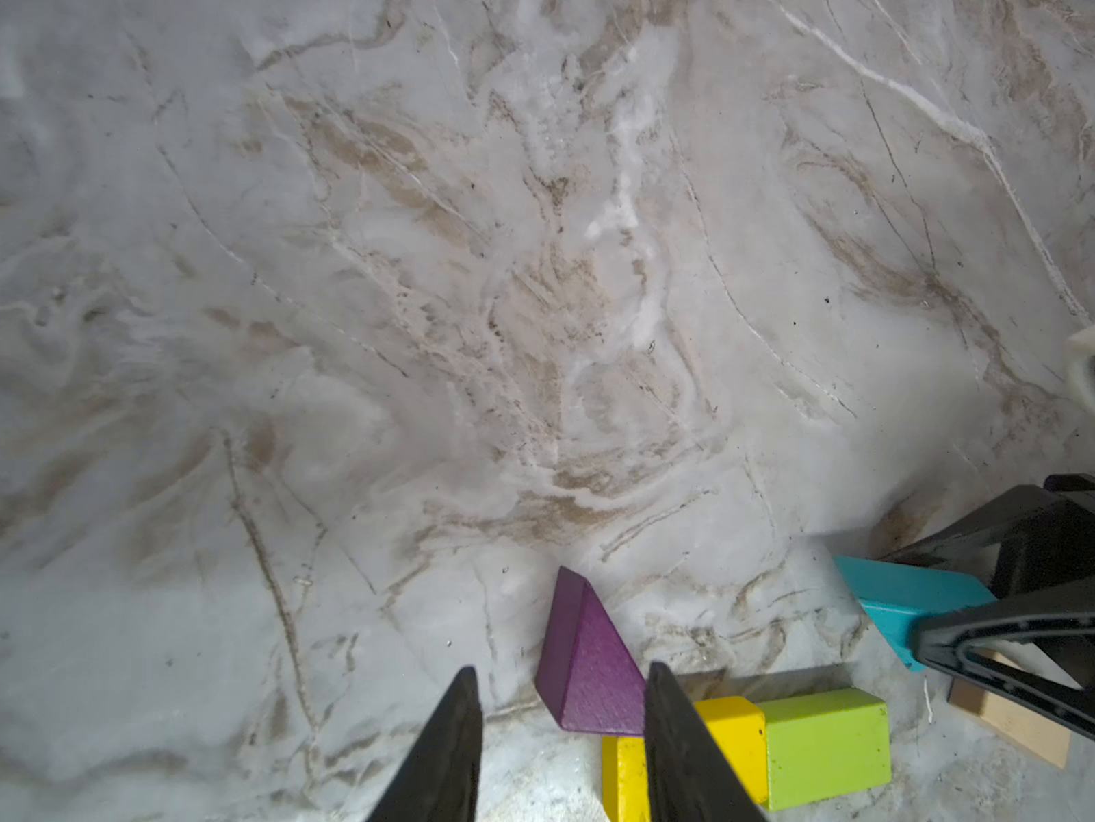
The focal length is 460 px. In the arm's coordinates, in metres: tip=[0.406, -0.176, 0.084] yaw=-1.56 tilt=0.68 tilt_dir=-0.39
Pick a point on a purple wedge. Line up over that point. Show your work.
Purple wedge: at (588, 655)
Where the gripper would land: (502, 610)
Offset right in the image ≈ 0.021 m
Offset up in the image ≈ -0.008 m
Image right, in the arm's axes = (cos(yaw), sin(yaw)) = (cos(-1.56), sin(-1.56)) = (0.011, -1.000)
Image up, in the arm's axes = (-sin(yaw), cos(yaw)) = (1.000, 0.011)
Move = offset right · image right + offset up · image up = 0.021 · (0.011, -1.000) + (-0.008) · (1.000, 0.011) = (-0.008, -0.021) m
Goal = tip + move = (0.406, -0.176) + (-0.008, -0.021) = (0.398, -0.197) m
Length of the move = √((-0.008)² + (-0.021)²) = 0.022 m
Lined up before moving (within 0.02 m)? 0.022 ≥ 0.02, so no
